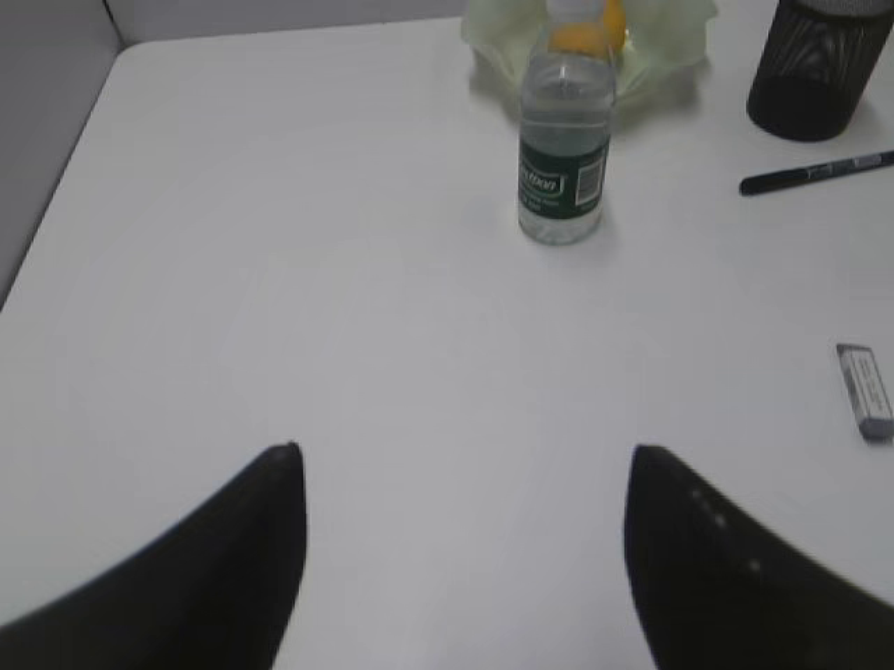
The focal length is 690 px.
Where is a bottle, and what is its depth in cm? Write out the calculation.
Location: (569, 77)
Edges: (522, 121), (610, 123)
Apparent size = √((610 − 522)² + (123 − 121)²) = 88 px
Actual size ≈ 5.2 cm
Depth = focal length × actual size / apparent size = 690 × 5.2 / 88 = 40.8 cm
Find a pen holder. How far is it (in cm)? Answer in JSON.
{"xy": [824, 42], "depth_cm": 47.6}
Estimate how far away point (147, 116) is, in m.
0.59
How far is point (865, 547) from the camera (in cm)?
33.8
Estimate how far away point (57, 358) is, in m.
0.43
